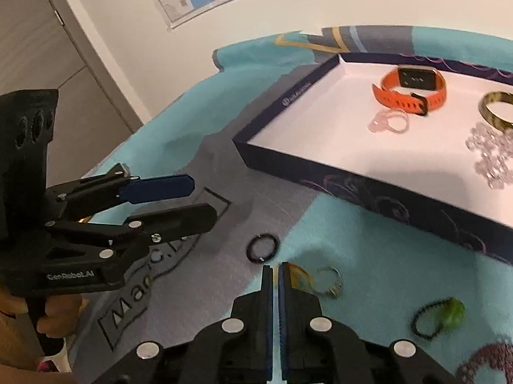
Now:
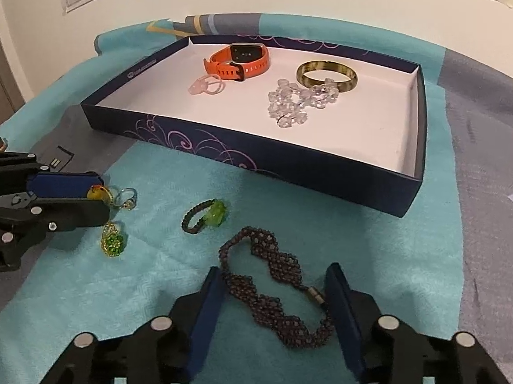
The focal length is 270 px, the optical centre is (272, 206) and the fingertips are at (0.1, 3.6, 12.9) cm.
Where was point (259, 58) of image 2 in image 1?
[437, 87]
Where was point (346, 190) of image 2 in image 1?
out of view
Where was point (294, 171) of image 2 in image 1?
out of view
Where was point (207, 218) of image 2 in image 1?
[447, 325]
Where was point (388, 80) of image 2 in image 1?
out of view
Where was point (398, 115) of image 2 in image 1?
out of view
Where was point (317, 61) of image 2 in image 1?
[495, 92]
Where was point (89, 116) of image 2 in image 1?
[245, 155]
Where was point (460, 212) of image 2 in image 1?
out of view
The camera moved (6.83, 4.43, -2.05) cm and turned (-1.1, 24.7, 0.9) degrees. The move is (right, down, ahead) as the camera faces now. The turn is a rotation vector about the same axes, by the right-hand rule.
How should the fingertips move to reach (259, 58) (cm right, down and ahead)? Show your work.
In image 1: (437, 87)
Lens distortion: too large to triangulate
Estimated depth ≈ 27.4 cm
Right of the camera ≈ -1.5 cm
Down from the camera ≈ -16.9 cm
From the fingertips = (right, down, depth) - fingertips = (-1.5, -16.9, 27.4) - (0.1, 3.6, 12.9) = (-1.6, -20.5, 14.5) cm
If I closed now, would that point be between the fingertips? no
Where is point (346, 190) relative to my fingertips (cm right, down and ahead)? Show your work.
In image 1: out of view, so can't triangulate
Estimated depth ≈ 14.9 cm
Right of the camera = (x - centre x) × depth / focal length = (346 - 272) × 14.9 / 270 = 4.1 cm
Down from the camera = (y - centre y) × depth / focal length = (190 - 206) × 14.9 / 270 = -0.9 cm
From the fingertips = (right, down, depth) - fingertips = (4.1, -0.9, 14.9) - (0.1, 3.6, 12.9) = (4.0, -4.5, 2.0) cm
If I closed now, would that point be between the fingertips? no
